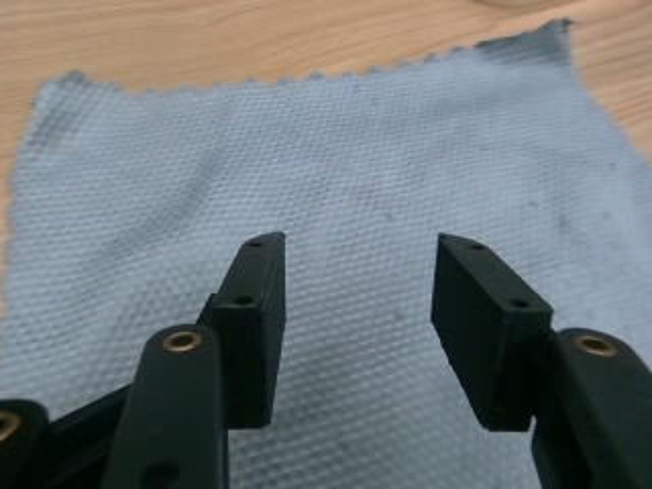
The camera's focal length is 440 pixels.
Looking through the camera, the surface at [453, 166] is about 0.179 m away.
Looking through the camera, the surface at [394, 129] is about 0.184 m away.
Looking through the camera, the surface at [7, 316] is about 0.131 m away.
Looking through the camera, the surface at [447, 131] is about 0.187 m away.
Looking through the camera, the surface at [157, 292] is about 0.139 m away.
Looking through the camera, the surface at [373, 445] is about 0.127 m away.
